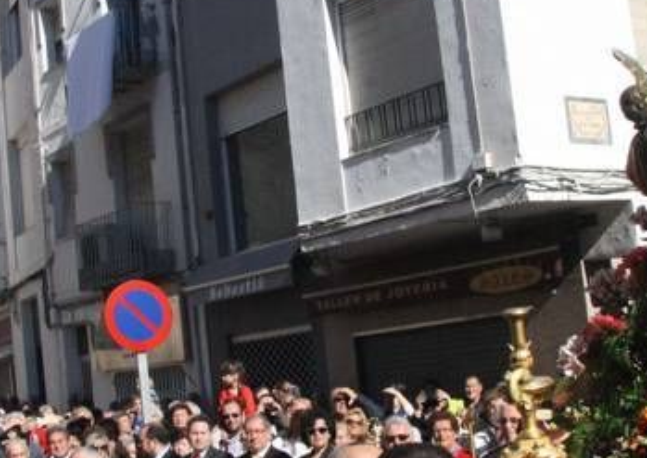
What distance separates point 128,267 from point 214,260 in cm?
176

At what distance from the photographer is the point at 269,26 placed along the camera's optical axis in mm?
14585

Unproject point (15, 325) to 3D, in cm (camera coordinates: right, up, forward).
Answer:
(-631, -198, 2315)

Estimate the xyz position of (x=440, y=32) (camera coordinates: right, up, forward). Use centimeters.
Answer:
(118, 198, 1158)

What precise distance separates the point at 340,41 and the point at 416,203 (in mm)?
2407

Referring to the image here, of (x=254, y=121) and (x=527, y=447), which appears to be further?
(x=254, y=121)

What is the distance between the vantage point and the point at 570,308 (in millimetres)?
11132

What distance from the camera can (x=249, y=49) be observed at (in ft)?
49.0

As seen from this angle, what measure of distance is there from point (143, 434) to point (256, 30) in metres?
7.21

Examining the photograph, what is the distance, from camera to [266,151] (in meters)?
15.2

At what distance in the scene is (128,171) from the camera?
713 inches

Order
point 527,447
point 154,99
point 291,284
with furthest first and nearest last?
point 154,99 → point 291,284 → point 527,447

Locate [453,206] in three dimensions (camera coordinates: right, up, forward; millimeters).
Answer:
(1290, 217, 11307)

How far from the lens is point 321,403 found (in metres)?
13.2

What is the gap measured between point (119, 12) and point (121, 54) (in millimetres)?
691

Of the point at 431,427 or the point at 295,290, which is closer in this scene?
the point at 431,427

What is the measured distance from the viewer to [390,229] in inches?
469

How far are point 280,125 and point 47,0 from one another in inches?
275

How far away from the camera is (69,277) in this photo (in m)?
18.9

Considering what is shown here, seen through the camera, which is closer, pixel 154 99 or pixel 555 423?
pixel 555 423

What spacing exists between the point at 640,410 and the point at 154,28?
14039 mm

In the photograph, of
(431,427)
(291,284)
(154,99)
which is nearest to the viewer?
(431,427)

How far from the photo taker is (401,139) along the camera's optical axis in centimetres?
1202
